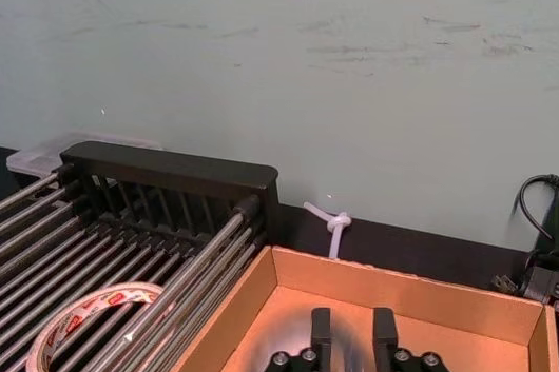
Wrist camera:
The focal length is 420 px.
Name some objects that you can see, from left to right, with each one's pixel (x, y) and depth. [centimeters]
clear plastic container: [38, 161]; 44.7 cm
white cable tie: [335, 223]; 37.0 cm

